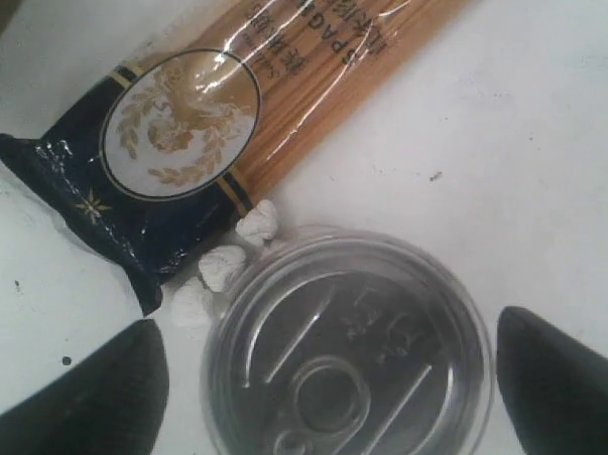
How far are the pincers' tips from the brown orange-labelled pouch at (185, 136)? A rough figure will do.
About 5 inches from the brown orange-labelled pouch at (185, 136).
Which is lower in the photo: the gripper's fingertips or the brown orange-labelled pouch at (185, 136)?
In the photo, the gripper's fingertips appear lower than the brown orange-labelled pouch at (185, 136).
